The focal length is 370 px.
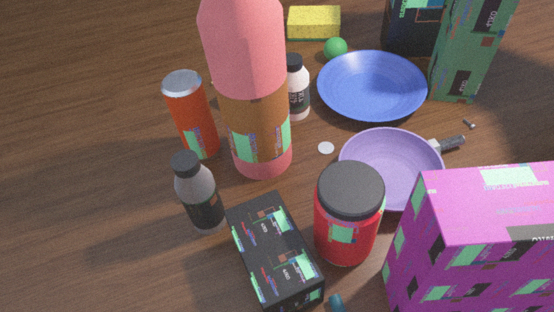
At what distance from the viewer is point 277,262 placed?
0.375 m

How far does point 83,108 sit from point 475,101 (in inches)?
26.08

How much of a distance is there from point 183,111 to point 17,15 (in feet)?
2.276

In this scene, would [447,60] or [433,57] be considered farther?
[433,57]

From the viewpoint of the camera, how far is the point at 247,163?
50.4 cm

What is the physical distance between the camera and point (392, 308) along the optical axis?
39.8cm

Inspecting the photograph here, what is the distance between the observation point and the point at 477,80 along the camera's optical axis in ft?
1.814

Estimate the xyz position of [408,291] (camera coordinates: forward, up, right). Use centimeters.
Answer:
(33.5, -12.3, 11.9)

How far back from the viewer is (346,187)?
14.34 inches

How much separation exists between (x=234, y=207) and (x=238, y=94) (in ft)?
0.416

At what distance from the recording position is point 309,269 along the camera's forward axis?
36.8cm

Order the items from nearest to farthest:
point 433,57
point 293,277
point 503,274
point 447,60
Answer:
point 503,274 → point 293,277 → point 447,60 → point 433,57

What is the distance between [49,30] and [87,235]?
0.565 m

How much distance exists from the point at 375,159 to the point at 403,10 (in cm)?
26.1

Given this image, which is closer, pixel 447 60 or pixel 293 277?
pixel 293 277

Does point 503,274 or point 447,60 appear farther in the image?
point 447,60

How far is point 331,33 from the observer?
2.314 ft

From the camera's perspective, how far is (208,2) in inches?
13.51

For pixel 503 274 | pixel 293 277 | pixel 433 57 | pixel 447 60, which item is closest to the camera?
pixel 503 274

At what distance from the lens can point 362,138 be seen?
0.524 m

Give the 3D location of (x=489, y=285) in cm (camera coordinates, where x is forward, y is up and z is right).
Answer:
(30.9, -10.8, 17.8)

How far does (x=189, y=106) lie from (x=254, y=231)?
184 mm

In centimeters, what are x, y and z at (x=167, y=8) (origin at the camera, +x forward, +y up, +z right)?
(84.3, 33.7, -25.0)
